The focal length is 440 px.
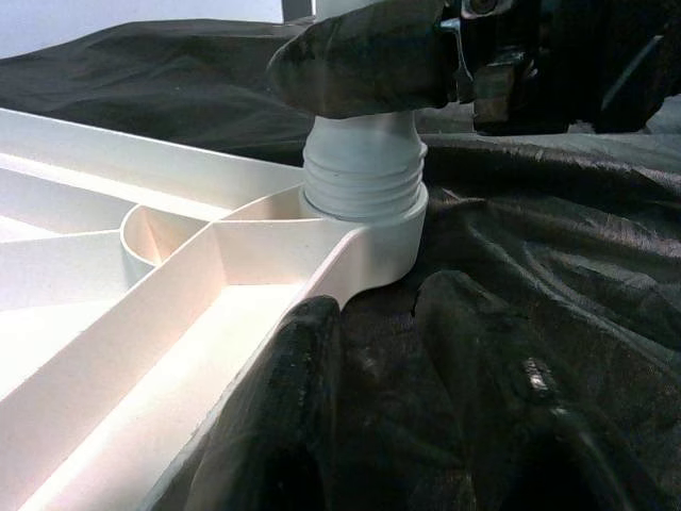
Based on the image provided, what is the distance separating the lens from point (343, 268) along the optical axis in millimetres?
151

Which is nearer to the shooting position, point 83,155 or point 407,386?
point 407,386

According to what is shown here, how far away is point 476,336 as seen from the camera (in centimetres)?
7.1

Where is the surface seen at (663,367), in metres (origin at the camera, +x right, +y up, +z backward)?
(0.103, -0.036, -0.138)

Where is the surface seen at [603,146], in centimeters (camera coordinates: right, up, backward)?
(13.8, 5.9, -22.7)

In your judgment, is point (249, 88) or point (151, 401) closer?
point (151, 401)

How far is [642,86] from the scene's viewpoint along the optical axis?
94 mm

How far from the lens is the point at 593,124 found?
0.104 meters

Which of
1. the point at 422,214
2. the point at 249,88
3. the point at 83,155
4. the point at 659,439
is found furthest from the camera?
the point at 249,88

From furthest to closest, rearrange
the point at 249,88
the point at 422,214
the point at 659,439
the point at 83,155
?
the point at 249,88, the point at 83,155, the point at 422,214, the point at 659,439

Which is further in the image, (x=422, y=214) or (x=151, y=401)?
(x=422, y=214)

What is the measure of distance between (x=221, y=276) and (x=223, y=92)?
19.7cm

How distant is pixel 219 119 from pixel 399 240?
176 millimetres

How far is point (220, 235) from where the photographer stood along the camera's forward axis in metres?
0.172

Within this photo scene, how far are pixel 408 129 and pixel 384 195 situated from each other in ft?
0.077

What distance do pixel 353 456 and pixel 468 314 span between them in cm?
6.3

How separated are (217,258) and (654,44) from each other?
14.8 cm

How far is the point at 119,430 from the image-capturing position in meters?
0.121

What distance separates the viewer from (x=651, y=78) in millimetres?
92

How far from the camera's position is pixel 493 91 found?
0.105 metres

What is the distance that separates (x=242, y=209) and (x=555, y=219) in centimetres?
14.2

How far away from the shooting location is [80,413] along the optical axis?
0.118 meters

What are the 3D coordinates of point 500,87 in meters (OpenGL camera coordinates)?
(0.038, 0.041, -0.104)
